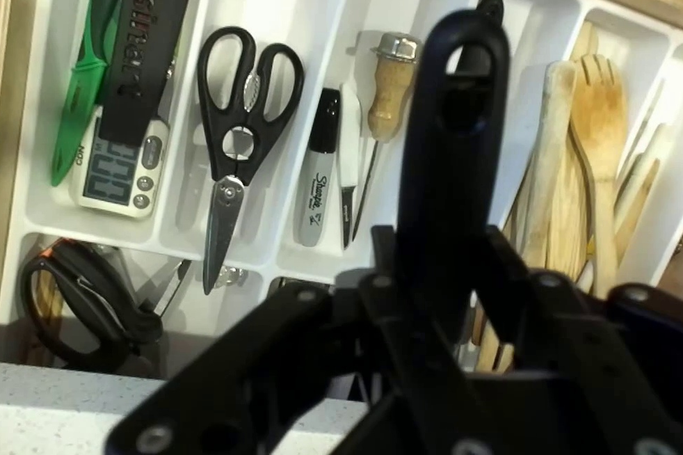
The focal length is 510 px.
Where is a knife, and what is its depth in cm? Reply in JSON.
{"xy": [350, 118], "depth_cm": 42.2}
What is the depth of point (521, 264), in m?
0.138
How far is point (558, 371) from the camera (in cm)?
9.7
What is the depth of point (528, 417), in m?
0.086
